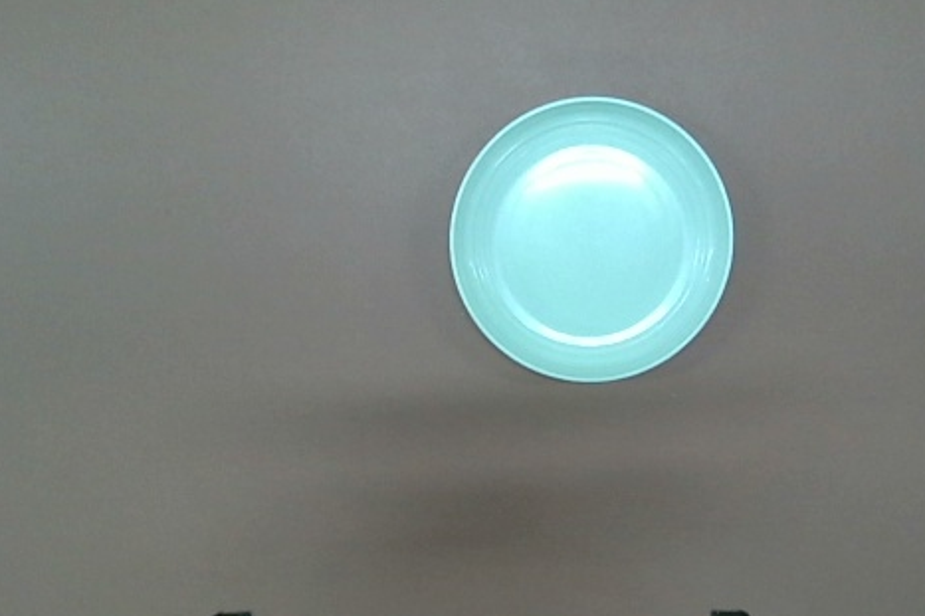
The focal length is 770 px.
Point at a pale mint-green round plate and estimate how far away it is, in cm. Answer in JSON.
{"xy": [591, 248], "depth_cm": 55.7}
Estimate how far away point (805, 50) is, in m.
0.541
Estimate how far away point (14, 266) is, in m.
0.564
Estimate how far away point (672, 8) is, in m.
0.537
